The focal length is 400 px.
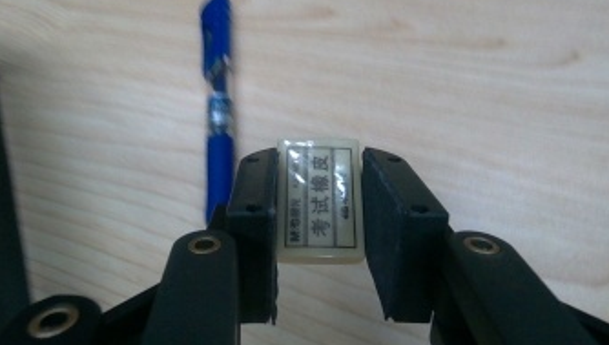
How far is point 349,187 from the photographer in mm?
108

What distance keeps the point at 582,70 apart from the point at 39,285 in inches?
9.89

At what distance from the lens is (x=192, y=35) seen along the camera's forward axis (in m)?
0.202

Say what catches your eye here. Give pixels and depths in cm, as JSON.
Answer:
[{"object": "small white eraser", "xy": [318, 201], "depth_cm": 10.5}]

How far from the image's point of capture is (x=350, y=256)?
0.098m

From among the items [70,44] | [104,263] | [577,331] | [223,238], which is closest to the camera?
[577,331]

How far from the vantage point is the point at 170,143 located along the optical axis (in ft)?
0.569

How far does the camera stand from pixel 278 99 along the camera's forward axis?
0.183 meters

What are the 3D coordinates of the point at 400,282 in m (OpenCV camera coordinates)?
(0.019, 0.022, 0.080)

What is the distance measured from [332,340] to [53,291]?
0.349 ft

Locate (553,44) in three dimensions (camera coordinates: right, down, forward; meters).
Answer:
(0.119, -0.061, 0.196)

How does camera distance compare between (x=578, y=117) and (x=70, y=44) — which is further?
(x=70, y=44)

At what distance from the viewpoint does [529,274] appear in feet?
0.221

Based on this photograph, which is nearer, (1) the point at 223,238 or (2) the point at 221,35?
(1) the point at 223,238

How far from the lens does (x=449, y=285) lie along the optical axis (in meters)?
0.074

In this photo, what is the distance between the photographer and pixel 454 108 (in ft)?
0.591

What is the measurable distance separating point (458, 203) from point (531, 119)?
0.179 feet
